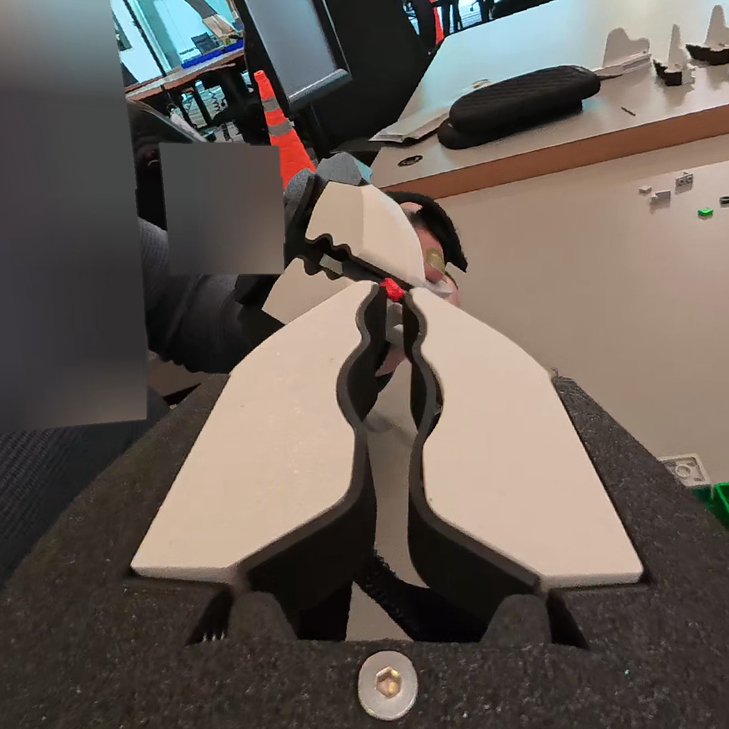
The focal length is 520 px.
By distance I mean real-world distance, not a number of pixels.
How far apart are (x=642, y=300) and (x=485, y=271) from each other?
0.140 meters

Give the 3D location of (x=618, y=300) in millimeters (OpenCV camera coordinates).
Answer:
(187, -48, 367)

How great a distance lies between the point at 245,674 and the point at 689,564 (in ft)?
0.175

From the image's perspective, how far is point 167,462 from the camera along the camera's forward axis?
0.263ft

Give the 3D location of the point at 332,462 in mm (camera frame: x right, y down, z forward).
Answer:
(-5, 14, 79)

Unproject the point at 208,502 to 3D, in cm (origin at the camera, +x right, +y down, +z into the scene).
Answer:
(-2.1, 1.9, 7.4)

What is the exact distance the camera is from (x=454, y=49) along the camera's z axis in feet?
4.118

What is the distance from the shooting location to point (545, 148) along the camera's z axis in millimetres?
552

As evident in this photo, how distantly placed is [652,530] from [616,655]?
1.9 cm

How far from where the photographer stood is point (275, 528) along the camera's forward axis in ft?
0.231

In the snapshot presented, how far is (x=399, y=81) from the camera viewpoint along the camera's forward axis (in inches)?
56.54

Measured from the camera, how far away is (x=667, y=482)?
7.4 centimetres

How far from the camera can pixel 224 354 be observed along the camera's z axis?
0.423 metres

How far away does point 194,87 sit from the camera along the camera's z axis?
12.286 ft

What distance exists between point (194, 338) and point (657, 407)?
1.123 feet

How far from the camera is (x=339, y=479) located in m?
0.076
